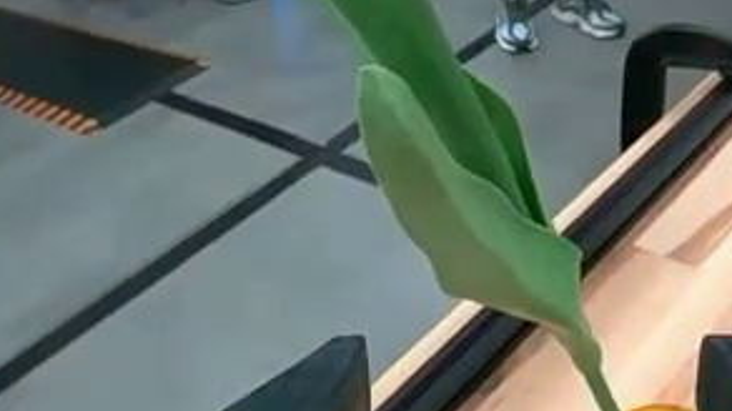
**What depth would a depth sensor at the camera report for the spot at pixel column 352, row 392?**
0.09 m

**What depth would a depth sensor at the camera report for the spot at pixel column 550, row 176?**
2.01 m

**What depth would a depth sensor at the camera report for the spot at pixel column 251, row 256?**
1.90 m

